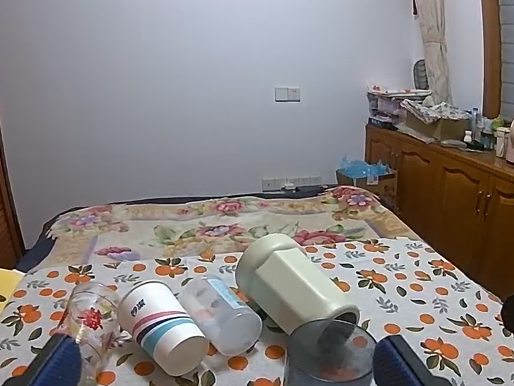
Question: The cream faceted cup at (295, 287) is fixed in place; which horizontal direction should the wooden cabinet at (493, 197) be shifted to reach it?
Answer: left

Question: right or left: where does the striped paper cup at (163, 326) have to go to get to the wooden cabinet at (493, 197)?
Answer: right

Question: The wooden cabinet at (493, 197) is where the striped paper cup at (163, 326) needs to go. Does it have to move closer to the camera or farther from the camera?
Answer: farther

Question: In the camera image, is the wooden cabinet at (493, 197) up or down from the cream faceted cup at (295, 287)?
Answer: up

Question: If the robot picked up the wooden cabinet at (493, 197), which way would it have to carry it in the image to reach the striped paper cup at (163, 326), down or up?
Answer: down

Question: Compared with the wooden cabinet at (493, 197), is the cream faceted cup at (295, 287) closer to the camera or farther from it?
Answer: closer

